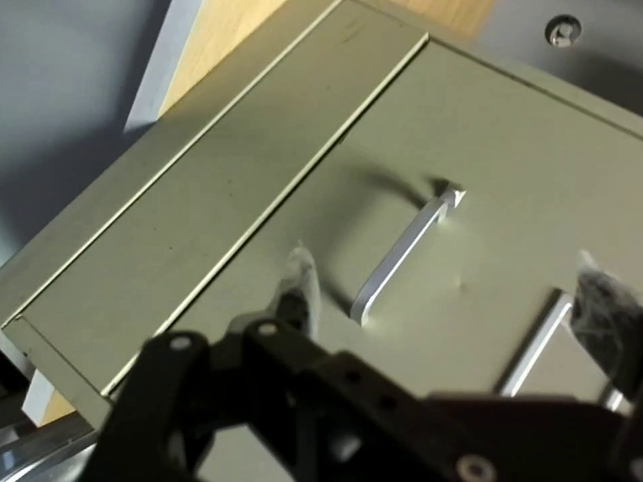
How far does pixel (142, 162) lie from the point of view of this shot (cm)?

The depth is 37.3 cm.

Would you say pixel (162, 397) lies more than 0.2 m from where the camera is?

No.

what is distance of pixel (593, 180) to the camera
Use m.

Close to 0.333 m.

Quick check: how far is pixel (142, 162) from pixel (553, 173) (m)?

Roughly 0.298 m.

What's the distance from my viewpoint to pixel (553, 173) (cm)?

Depth: 33.8 cm.

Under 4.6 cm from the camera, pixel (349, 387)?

No.

